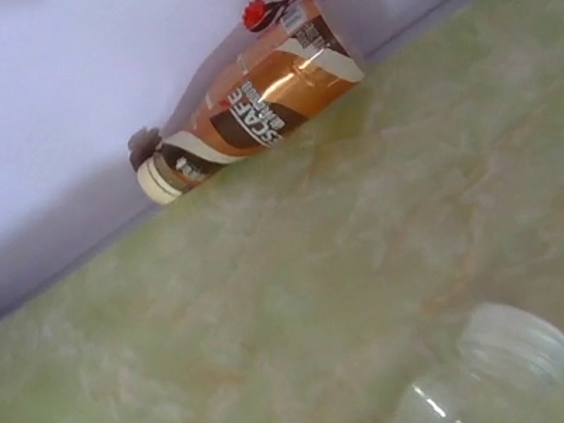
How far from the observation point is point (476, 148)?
0.308 meters

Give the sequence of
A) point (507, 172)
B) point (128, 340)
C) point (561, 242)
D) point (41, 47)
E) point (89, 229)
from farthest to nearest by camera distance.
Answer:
point (89, 229) > point (128, 340) > point (41, 47) > point (507, 172) > point (561, 242)

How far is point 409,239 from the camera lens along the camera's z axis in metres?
0.297

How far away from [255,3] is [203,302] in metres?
0.184

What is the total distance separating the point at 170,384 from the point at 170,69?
0.629ft

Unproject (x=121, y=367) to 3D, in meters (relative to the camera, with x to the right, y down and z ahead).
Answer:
(-0.099, 0.097, 0.335)

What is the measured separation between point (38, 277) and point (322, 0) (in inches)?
11.24

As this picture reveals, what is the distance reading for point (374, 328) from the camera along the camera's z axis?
10.99 inches

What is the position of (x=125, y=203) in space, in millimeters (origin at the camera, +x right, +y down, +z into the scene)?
(-113, -5, 404)

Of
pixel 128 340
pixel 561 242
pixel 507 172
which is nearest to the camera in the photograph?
pixel 561 242

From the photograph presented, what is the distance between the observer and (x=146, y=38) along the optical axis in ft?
1.091

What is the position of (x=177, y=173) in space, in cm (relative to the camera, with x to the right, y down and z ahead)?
(-6.8, -2.4, 36.5)

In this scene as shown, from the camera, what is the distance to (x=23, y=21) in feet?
0.989

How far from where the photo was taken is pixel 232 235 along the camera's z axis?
350 millimetres

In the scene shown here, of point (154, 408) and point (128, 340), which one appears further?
point (128, 340)

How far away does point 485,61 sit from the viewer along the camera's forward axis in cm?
33.6

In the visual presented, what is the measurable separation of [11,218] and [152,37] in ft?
0.516

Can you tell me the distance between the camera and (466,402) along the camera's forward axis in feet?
0.794

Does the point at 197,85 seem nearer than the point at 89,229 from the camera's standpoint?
Yes

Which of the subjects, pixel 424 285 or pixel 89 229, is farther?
pixel 89 229

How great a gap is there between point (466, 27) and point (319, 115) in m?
0.108

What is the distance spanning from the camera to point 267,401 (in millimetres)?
283
